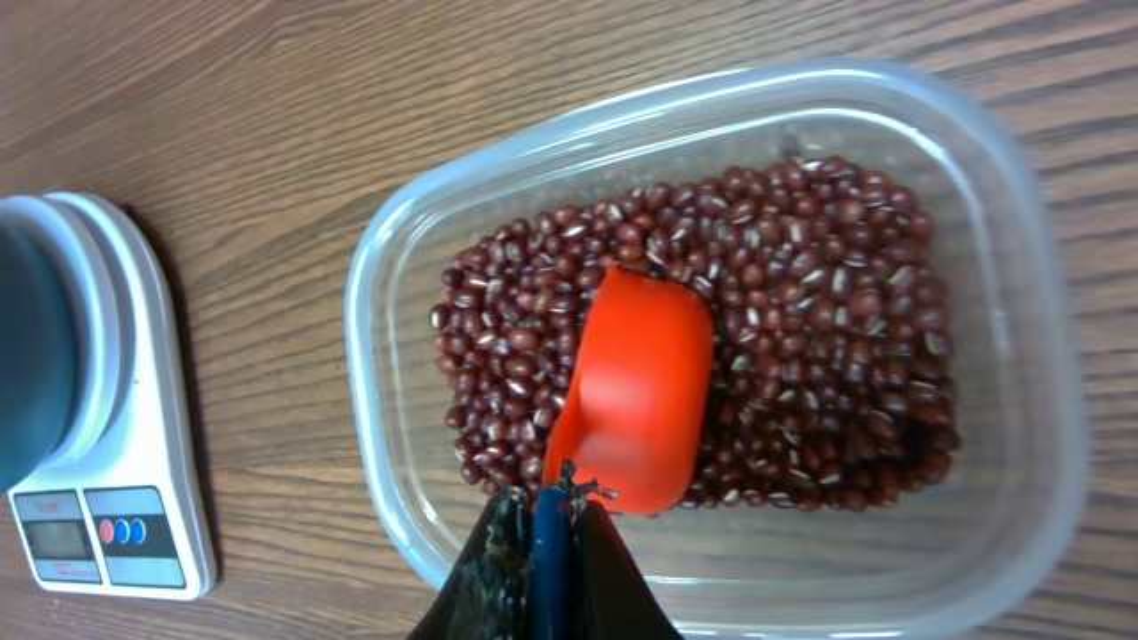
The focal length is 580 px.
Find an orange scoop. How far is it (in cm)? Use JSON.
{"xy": [626, 432], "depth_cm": 13.5}
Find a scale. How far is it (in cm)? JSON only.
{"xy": [109, 512], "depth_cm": 30.3}
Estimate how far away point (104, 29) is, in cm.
32.3
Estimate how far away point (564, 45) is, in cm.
20.8
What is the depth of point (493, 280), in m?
0.170
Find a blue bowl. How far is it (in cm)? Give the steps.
Pixel: (38, 326)
Edge pixels: (39, 249), (39, 464)
Size in pixels = 464 − 249 = 215 px
True size ≈ 10.2 cm
Depth = focal length × true size ÷ size in pixels = 580 × 10.2 ÷ 215 = 27.5 cm
